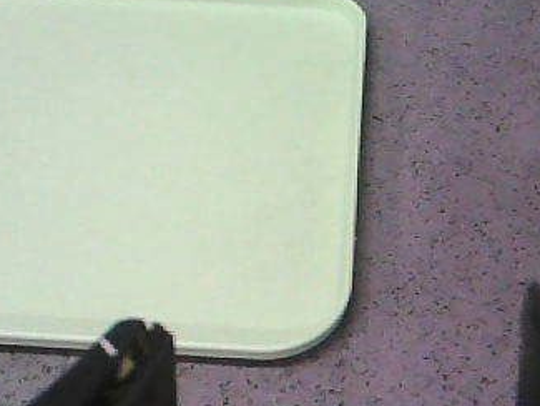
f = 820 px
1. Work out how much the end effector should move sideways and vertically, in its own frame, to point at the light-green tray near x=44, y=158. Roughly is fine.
You'd move 14cm left and 8cm down.
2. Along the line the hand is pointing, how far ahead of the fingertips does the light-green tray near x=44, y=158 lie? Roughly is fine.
Roughly 28cm ahead of the tips.
